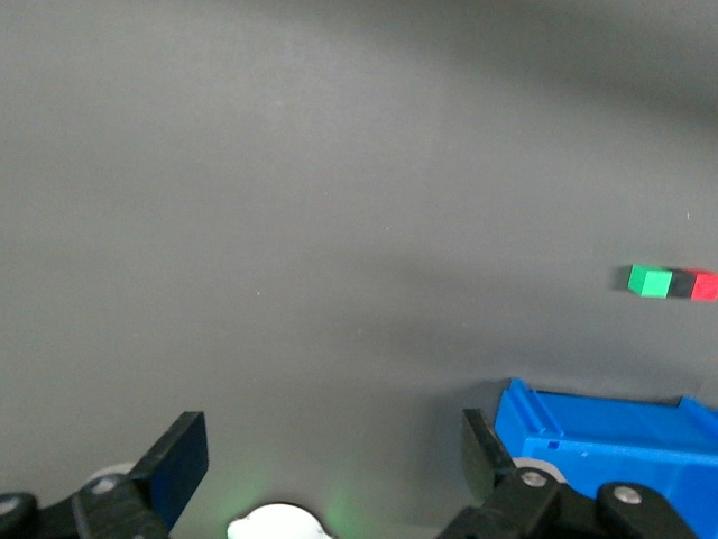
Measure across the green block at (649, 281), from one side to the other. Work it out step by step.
True size ≈ 4.2 cm
Edges: (648, 297), (650, 267)
Size in the image = √((650 - 648)² + (297 - 267)²) = 30 px
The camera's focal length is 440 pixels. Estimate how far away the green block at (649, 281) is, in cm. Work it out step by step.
Distance = focal length · true size / size in the image = 440 · 4.2 / 30 = 61.6 cm
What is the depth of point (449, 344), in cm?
65.5
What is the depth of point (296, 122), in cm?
57.9
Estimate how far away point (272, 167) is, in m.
0.59
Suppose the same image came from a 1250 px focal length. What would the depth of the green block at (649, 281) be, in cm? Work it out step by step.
Distance = focal length · true size / size in the image = 1250 · 4.2 / 30 = 175.0 cm
